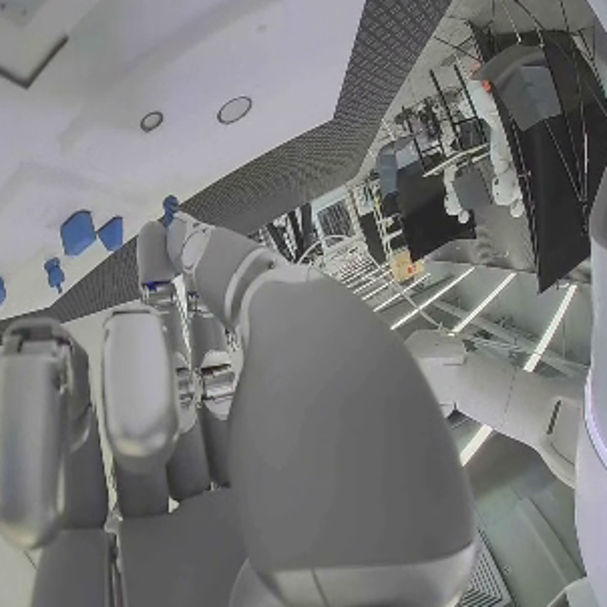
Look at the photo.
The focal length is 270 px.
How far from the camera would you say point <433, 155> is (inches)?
Roughly 85.9 in.
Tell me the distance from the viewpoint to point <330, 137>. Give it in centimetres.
Roughly 29.5 cm.
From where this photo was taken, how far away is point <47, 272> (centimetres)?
Roughly 14.9 cm.
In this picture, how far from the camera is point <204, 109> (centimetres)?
Roughly 12.8 cm.
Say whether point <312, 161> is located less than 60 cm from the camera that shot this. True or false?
True.
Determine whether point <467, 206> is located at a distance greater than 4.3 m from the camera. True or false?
False.
